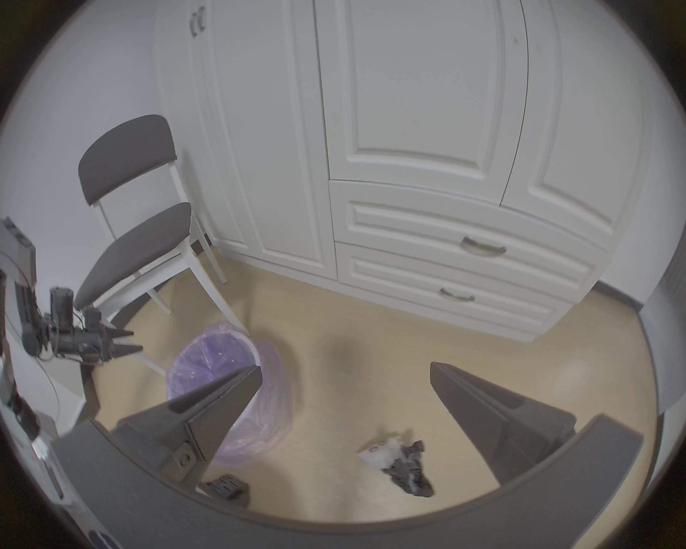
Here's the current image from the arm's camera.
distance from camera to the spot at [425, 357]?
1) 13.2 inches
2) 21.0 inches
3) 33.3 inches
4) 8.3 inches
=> 2)
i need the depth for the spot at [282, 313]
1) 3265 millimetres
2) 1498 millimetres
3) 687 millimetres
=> 3)
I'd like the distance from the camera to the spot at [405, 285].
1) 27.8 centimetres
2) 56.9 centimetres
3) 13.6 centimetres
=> 2)
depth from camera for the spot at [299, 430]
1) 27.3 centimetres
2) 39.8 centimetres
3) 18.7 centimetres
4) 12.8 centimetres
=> 2)
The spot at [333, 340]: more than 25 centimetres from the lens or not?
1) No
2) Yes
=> 2)
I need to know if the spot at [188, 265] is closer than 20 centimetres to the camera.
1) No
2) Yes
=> 1)
